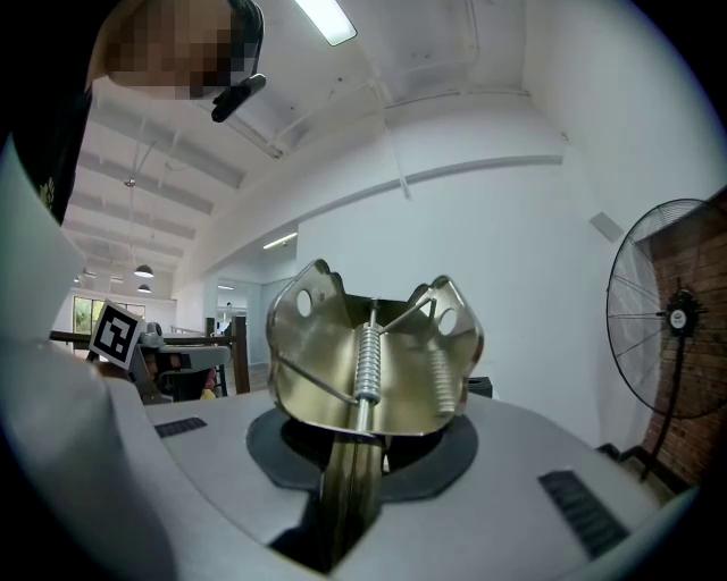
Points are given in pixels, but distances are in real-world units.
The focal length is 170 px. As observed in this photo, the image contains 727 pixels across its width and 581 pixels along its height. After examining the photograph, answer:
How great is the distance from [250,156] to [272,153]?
1.795ft

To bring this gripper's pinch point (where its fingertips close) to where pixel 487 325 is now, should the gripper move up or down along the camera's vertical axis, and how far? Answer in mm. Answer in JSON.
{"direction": "down", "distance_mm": 143}

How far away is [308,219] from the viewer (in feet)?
4.862

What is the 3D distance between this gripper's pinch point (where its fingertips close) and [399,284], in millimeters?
969

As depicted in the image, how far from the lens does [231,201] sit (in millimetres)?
2477

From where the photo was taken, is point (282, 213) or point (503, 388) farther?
point (282, 213)

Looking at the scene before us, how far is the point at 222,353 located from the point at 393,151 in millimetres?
1573

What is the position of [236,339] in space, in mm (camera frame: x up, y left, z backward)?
(-655, 1645, -1836)

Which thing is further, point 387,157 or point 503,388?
point 387,157

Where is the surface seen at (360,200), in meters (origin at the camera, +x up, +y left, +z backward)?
(0.697, 0.041, -1.260)

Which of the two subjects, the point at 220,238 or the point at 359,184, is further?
the point at 220,238

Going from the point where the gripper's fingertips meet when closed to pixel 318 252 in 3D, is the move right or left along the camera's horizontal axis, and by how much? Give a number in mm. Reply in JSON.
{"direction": "left", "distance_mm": 382}

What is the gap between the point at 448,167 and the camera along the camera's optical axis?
37.31 inches

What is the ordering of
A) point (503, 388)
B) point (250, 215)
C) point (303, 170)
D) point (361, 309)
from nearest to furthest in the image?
point (361, 309)
point (503, 388)
point (303, 170)
point (250, 215)

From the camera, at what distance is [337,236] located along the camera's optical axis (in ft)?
4.278

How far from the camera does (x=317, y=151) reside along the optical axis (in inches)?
61.19

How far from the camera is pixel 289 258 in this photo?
380.3 centimetres

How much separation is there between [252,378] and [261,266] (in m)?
2.889

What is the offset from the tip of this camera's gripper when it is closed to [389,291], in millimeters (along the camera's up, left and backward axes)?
(37, -153, -963)

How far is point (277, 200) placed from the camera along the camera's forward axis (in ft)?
5.581

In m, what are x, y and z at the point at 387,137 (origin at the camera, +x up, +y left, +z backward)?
(1.297, -0.189, -1.184)

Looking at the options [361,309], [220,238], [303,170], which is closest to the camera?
[361,309]

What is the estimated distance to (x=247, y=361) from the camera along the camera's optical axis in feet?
6.222

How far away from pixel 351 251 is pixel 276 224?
100.0cm

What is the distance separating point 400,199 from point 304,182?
3.509 ft

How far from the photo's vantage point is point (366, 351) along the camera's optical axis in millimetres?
93

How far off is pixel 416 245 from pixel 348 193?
2.316ft
